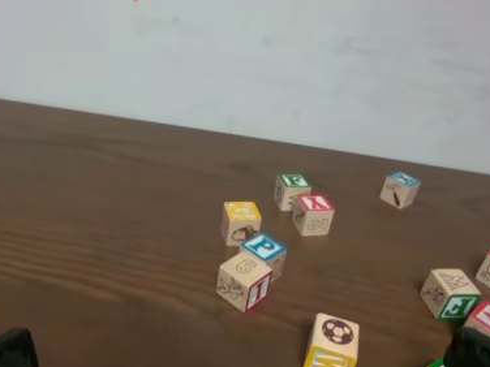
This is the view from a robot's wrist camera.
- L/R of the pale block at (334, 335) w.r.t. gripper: right
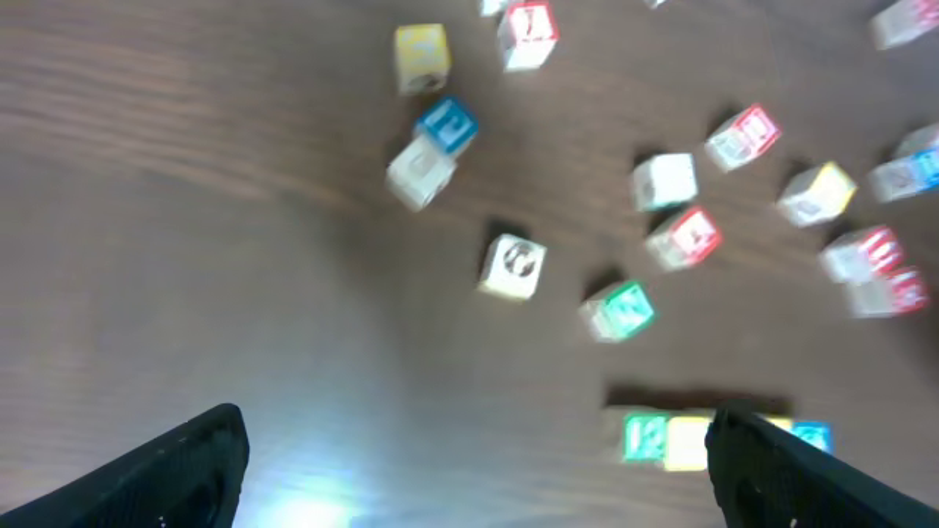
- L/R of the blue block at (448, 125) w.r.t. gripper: left
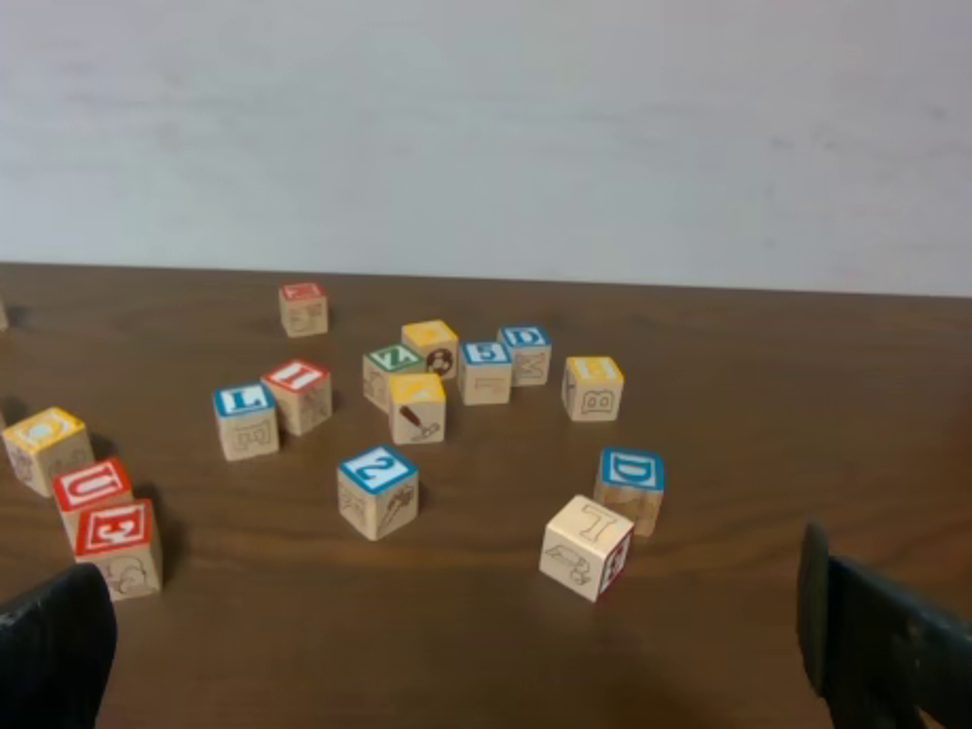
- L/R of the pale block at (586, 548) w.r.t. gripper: right
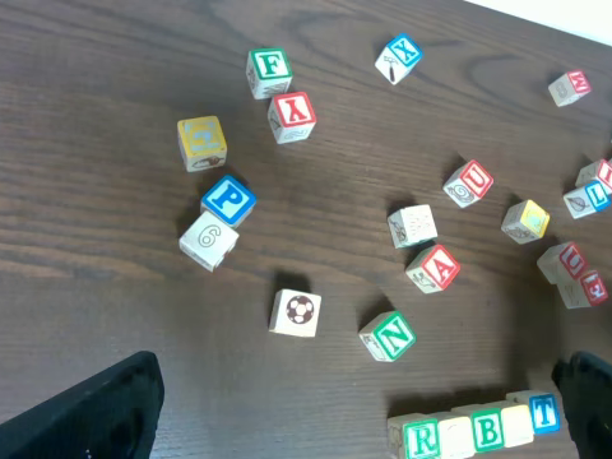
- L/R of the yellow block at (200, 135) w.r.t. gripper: left
